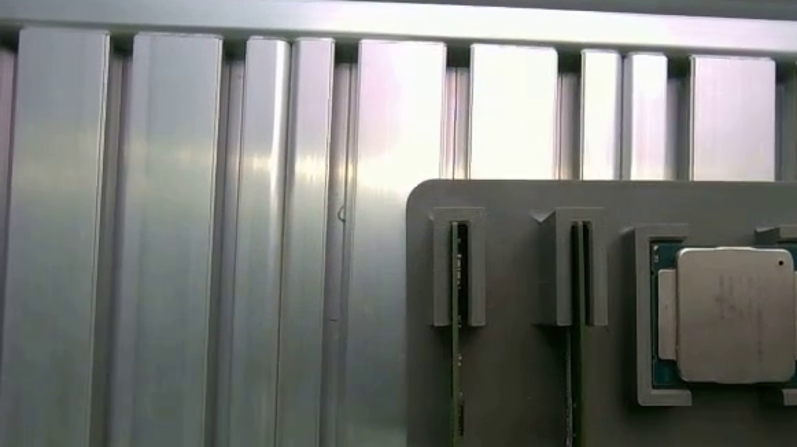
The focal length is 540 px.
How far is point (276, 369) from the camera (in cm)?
18.7
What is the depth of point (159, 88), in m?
0.189
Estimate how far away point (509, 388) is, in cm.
18.0
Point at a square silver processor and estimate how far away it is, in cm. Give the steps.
Pixel: (735, 292)
Edge pixels: (736, 247), (736, 383)
Apparent size = 383 - 247 = 136 px
Physical size: about 4.3 cm
Distance from the camera = focal length * physical size / apparent size = 540 * 4.3 / 136 = 17.1 cm
